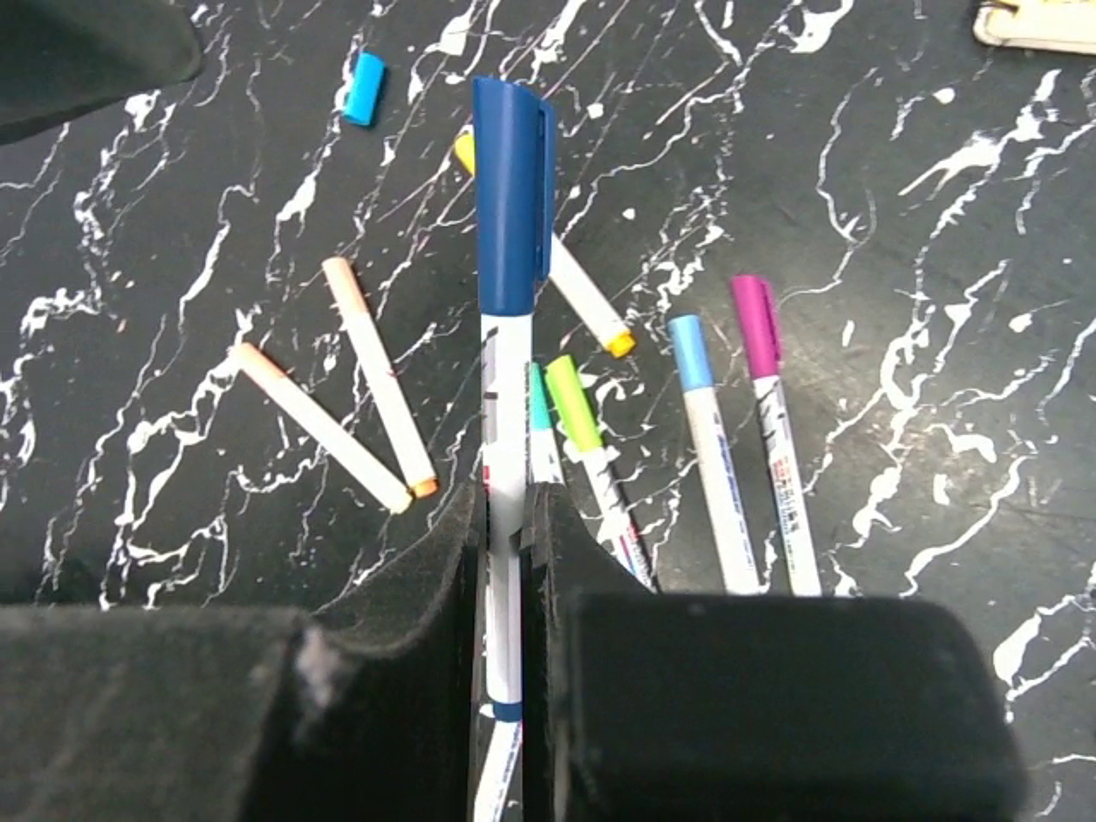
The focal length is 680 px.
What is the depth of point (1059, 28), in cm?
23.2
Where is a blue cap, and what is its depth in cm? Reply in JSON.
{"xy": [511, 119], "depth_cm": 11.7}
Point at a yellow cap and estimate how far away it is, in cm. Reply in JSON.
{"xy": [622, 343], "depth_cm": 28.1}
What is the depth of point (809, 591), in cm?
26.1
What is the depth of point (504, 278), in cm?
12.6
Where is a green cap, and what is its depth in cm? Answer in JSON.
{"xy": [560, 375], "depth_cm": 28.8}
